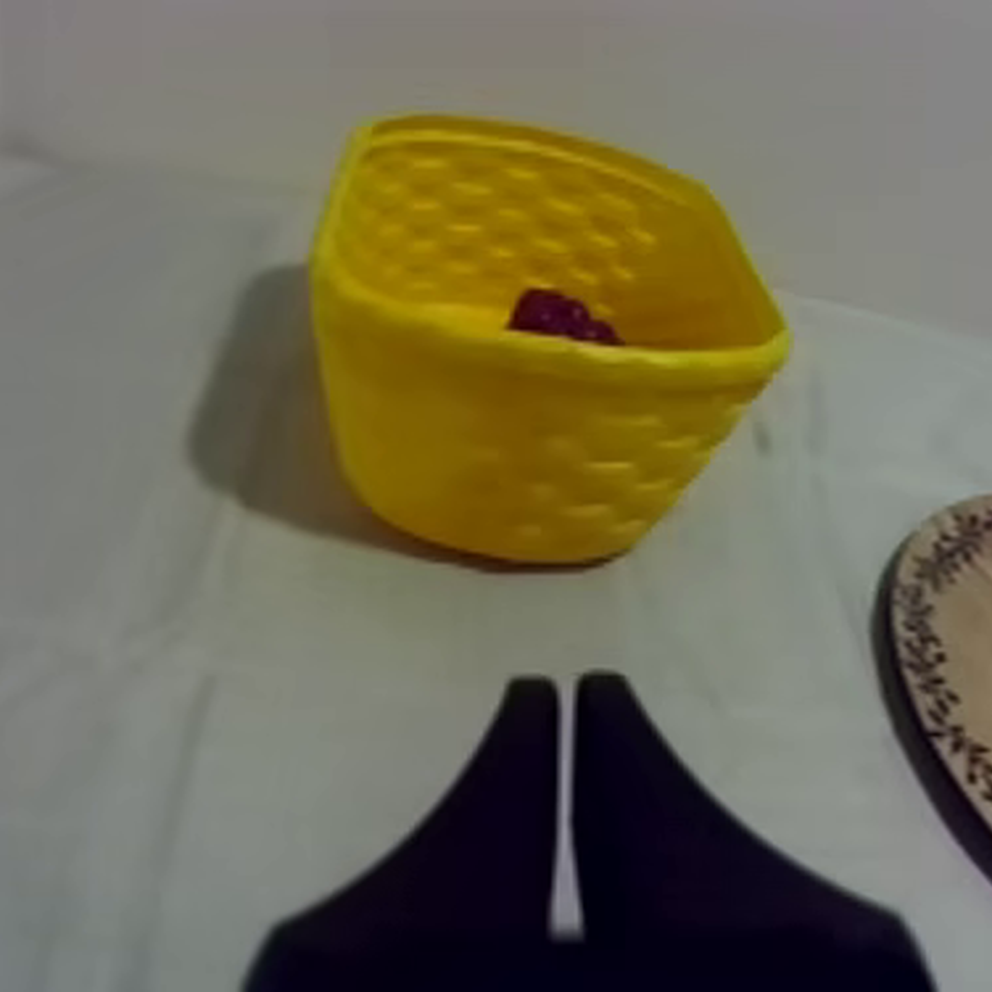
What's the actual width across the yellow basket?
170 millimetres
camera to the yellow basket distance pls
375 millimetres
